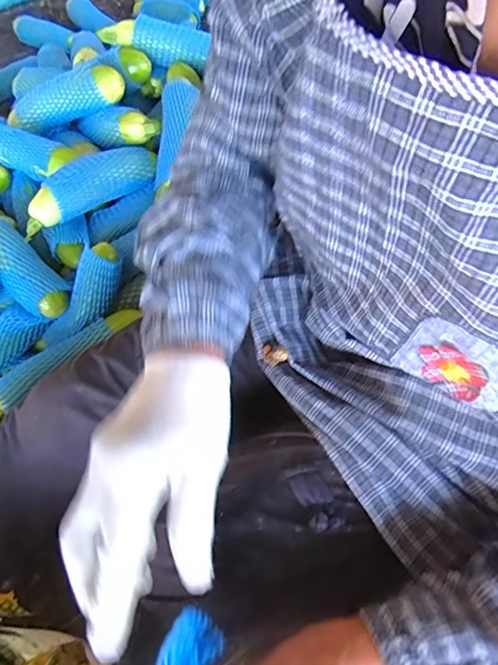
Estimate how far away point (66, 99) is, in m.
0.757
